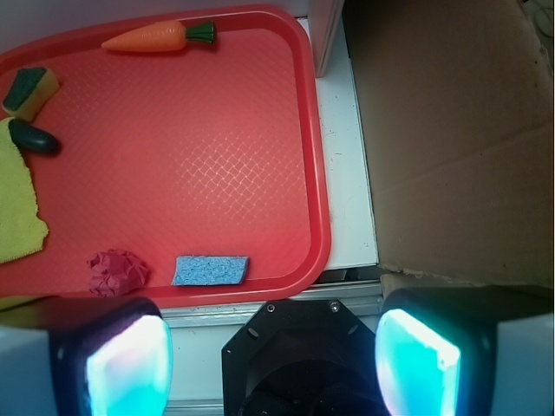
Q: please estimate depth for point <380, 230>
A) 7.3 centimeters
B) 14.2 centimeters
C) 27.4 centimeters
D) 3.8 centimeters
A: C
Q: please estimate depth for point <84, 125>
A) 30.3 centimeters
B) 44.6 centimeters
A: A
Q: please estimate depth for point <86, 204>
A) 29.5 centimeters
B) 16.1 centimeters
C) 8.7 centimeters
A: A
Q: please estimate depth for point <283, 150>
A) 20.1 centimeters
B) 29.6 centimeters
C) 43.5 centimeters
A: B
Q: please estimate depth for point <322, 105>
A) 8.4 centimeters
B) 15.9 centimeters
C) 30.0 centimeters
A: C
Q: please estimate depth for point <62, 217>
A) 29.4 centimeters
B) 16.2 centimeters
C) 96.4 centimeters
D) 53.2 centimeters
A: A
